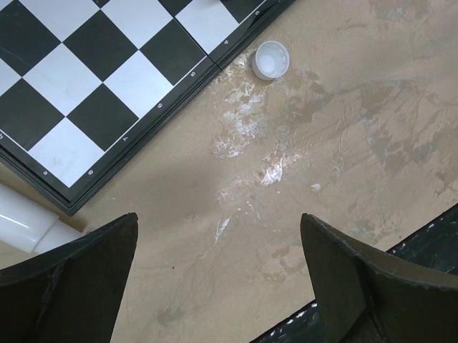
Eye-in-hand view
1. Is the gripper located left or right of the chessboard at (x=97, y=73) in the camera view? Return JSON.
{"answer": "right"}
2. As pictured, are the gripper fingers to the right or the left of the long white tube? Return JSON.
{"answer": "right"}
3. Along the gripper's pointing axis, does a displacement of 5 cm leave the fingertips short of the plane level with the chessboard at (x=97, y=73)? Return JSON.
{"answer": true}
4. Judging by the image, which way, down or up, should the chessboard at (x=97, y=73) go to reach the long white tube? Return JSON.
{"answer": "down"}
